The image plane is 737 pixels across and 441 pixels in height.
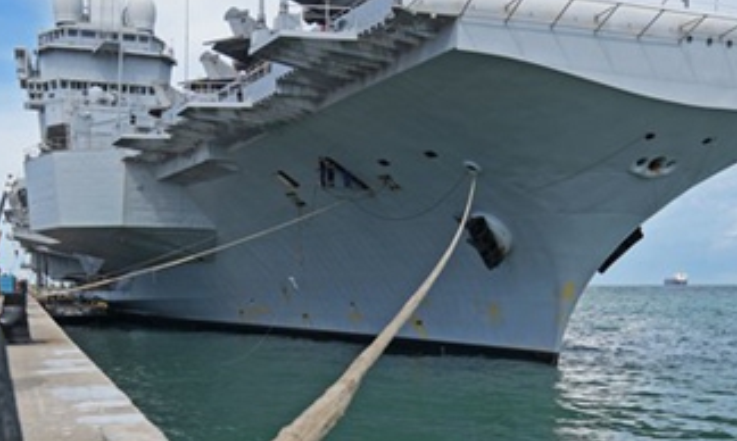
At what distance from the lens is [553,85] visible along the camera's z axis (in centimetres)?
1124

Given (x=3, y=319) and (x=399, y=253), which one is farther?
(x=399, y=253)

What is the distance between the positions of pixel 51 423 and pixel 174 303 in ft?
68.2

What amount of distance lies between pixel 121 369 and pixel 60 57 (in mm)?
16391

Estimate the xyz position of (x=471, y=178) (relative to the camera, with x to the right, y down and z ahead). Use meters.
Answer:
(1.66, -0.66, 13.61)

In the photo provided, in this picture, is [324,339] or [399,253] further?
[324,339]

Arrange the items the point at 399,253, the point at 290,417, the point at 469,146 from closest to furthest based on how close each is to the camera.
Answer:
the point at 290,417, the point at 469,146, the point at 399,253

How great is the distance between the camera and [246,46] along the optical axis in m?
18.6

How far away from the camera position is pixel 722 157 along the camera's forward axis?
1344 centimetres

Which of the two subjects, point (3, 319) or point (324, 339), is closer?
point (3, 319)

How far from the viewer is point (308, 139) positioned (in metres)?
15.2

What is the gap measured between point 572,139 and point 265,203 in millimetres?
7683

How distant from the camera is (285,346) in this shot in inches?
754

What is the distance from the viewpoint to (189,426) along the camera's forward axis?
428 inches

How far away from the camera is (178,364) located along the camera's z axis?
17.5 meters

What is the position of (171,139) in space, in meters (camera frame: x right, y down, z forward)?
(-3.86, -1.57, 17.58)

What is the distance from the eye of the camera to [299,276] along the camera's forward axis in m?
19.0

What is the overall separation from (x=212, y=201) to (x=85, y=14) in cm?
1552

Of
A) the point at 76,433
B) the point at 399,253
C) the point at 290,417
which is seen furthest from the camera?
the point at 399,253

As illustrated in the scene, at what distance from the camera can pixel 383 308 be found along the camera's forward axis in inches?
663

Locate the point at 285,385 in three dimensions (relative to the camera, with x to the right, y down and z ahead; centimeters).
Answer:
(-130, 264, 1366)

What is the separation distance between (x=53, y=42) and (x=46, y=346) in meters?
21.1

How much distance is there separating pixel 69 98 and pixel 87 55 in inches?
172
